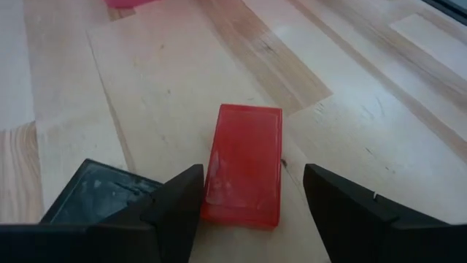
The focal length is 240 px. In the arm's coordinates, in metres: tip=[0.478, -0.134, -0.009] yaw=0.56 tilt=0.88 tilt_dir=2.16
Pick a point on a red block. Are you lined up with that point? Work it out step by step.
Red block: pixel (242, 185)
Going straight down, the gripper lands at: (256, 175)
Offset right in the picture ≈ -0.007 m
Offset up in the picture ≈ -0.009 m
Picture right, in the arm's axes = (cos(yaw), sin(yaw)) = (cos(0.56), sin(0.56)) = (0.847, 0.531)
Picture up, in the arm's axes = (-sin(yaw), cos(yaw)) = (-0.531, 0.847)
Move = offset right * picture right + offset up * picture up = -0.007 * (0.847, 0.531) + (-0.009) * (-0.531, 0.847) = (-0.001, -0.011) m
Target = tip + move = (0.478, -0.134) + (-0.001, -0.011) = (0.477, -0.145) m
Length of the move = sqrt((-0.001)^2 + (-0.011)^2) = 0.011 m
Lined up (within 0.02 m)? 0.011 < 0.02, so yes
